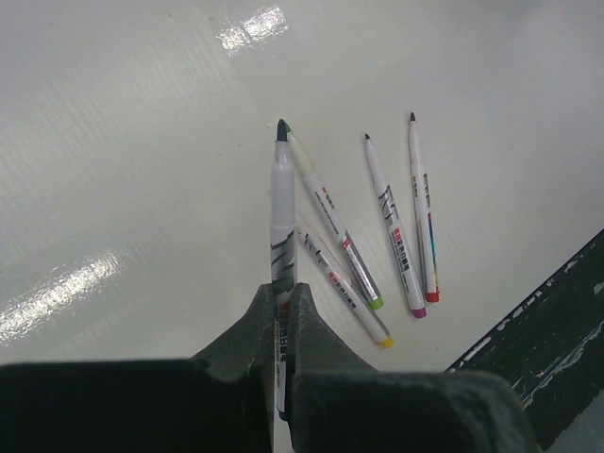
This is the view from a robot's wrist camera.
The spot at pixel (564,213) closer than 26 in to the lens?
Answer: Yes.
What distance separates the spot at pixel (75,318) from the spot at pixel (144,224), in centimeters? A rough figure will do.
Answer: 6
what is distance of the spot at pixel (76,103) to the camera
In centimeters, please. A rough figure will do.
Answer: 19
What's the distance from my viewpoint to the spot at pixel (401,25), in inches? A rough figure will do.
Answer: 10
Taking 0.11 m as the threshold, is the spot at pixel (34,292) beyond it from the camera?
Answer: Yes.
